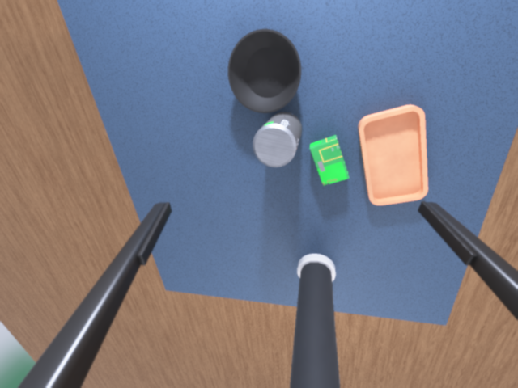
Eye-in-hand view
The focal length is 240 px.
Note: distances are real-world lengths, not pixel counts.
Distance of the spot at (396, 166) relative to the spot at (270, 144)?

About 25 centimeters.

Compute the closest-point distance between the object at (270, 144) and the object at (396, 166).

About 10 centimeters.

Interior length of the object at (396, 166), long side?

About 16 centimeters.

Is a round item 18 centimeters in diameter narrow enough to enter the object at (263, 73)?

No.

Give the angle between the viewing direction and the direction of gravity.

About 30 deg.

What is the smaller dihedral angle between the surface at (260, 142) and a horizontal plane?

About 1 deg.

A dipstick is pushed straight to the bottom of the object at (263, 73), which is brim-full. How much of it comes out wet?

About 3 centimeters.

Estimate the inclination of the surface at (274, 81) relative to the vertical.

About 90 deg.

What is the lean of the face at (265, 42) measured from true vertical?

About 38 deg.

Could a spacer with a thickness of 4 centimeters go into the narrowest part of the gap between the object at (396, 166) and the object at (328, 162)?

No.

